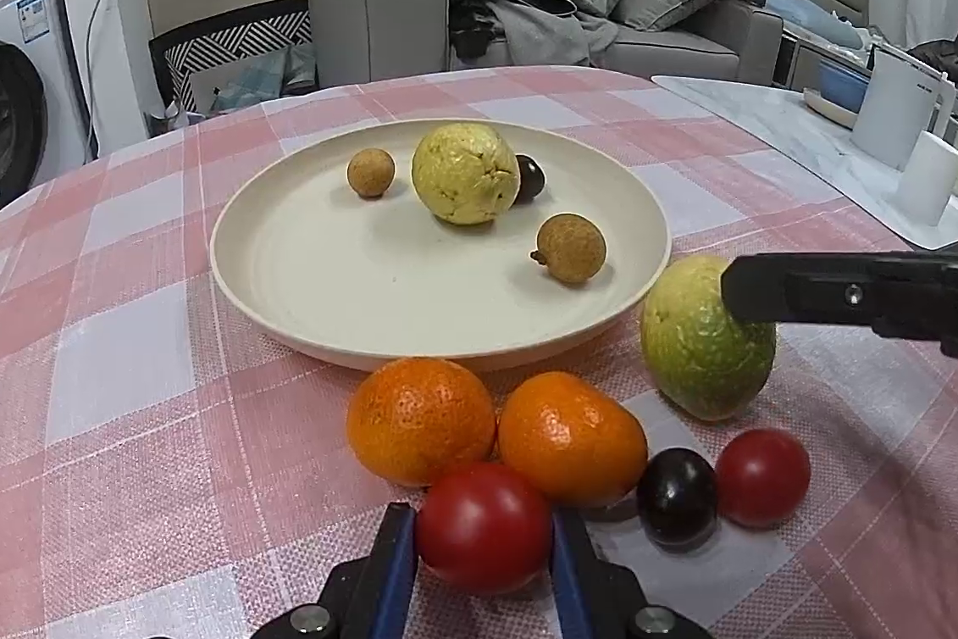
How wide is the red tomato near [484, 525] from the gripper's point of view in m? Format: JSON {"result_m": 0.030}
Let me check the distance from the cream plate near [357, 283] to the red tomato near [484, 525]. Measure in m. Format: JSON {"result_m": 0.131}
From the camera, how far is the pink checked cloth in m? Format: JSON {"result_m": 0.146}
Please tell me the depth of the red tomato near [484, 525] as seen from the camera. Measure in m. Format: JSON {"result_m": 0.108}
